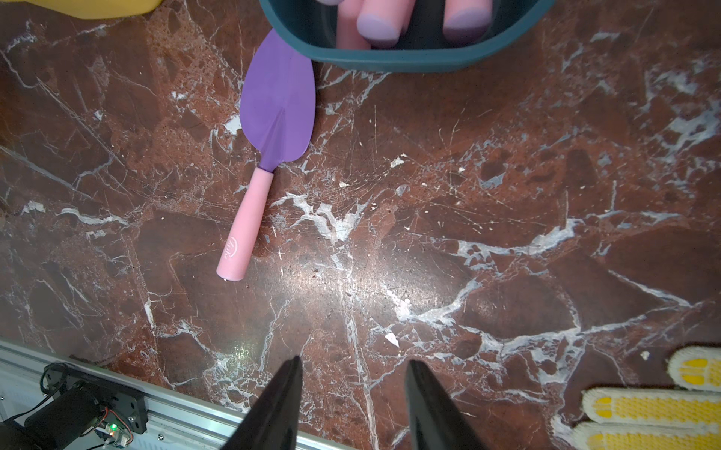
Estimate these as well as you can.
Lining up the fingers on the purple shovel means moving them 2.5 inches to the left and 3.6 inches up.
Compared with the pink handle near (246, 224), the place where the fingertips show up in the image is lower.
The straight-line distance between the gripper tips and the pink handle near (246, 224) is 6.9 inches.
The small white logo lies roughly 7.1 inches from the fingertips.
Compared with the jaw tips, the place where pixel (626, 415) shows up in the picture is lower.
